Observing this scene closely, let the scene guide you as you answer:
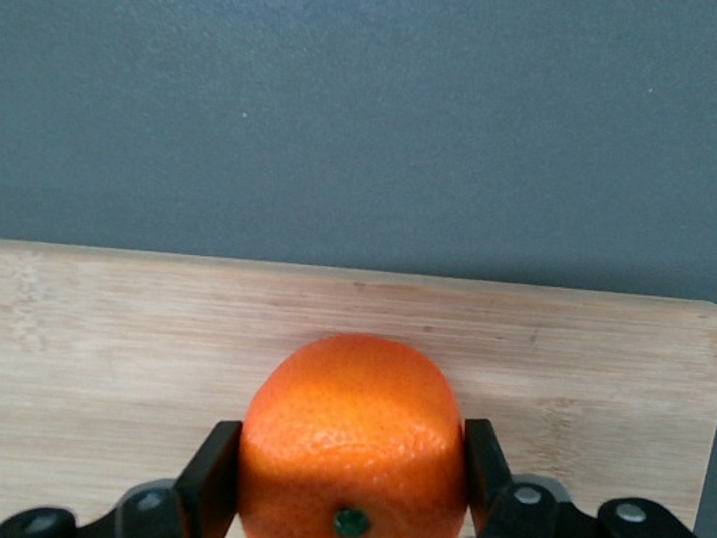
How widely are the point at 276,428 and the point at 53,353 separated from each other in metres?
0.098

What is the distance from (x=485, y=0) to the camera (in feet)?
0.561

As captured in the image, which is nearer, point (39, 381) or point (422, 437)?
point (422, 437)

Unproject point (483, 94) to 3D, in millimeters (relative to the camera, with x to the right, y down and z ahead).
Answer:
(42, -58, 177)

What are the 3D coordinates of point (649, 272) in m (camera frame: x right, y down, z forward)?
(0.103, 0.001, 0.186)

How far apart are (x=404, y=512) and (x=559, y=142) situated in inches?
4.95

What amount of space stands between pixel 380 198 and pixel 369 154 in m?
0.015

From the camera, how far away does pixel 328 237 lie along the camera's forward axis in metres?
0.190

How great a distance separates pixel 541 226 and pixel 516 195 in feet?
0.046

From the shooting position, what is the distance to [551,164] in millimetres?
180

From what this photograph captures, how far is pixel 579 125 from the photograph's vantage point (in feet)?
0.581

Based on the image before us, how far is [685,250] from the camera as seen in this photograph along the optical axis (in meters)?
0.184

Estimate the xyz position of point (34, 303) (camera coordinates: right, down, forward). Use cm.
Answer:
(-10.9, 1.1, 18.7)

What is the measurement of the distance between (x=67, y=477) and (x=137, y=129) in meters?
0.126

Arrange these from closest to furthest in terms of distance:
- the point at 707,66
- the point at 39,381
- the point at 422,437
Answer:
1. the point at 422,437
2. the point at 707,66
3. the point at 39,381

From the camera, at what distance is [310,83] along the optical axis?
180 mm

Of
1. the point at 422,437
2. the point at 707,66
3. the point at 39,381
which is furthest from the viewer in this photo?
the point at 39,381

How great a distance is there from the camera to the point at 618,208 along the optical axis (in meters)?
0.182

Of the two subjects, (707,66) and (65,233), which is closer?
(707,66)

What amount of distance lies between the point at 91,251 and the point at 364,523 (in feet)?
0.414

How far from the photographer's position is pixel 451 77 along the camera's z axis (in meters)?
0.177

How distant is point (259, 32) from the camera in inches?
6.99
